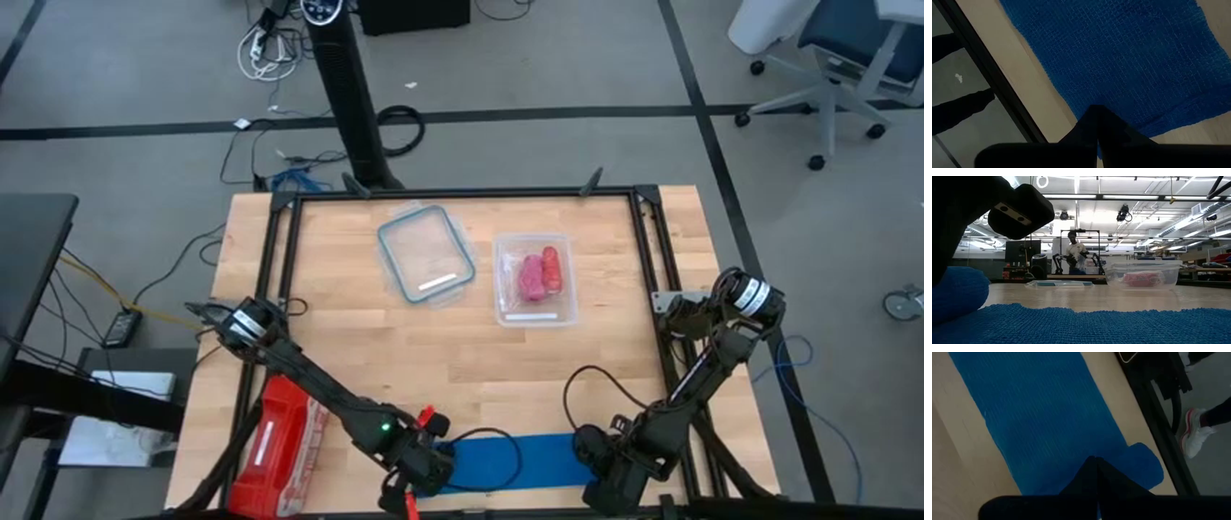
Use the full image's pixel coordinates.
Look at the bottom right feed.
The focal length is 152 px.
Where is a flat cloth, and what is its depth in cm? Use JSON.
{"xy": [1071, 453], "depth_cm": 13.1}
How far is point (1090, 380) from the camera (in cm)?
13.5
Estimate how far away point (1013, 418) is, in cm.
12.6
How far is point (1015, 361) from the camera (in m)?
0.128
